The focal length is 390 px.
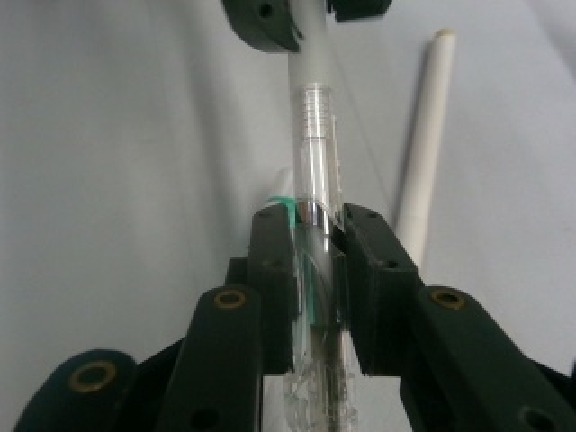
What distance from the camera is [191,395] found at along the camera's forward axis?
0.163 feet

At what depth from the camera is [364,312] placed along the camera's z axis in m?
0.08

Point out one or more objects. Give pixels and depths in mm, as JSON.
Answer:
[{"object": "white stick", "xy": [425, 135], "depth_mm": 188}]

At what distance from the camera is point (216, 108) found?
0.610 ft

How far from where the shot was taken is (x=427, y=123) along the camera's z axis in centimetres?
19.1

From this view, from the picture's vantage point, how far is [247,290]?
0.07 meters

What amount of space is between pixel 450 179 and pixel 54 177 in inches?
7.12

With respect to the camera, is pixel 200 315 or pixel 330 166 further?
pixel 330 166

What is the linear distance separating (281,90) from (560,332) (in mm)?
170

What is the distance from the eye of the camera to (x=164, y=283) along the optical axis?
154mm

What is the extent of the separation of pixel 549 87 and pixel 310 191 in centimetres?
20.8

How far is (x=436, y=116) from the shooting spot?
19.2 centimetres

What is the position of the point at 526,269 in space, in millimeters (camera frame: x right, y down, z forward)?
(111, 25, 183)

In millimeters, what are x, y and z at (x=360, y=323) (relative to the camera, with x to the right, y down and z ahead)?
(15, 22, 81)

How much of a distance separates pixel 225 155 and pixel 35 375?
112 millimetres

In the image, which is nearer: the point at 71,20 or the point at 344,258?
the point at 344,258

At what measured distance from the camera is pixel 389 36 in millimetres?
221
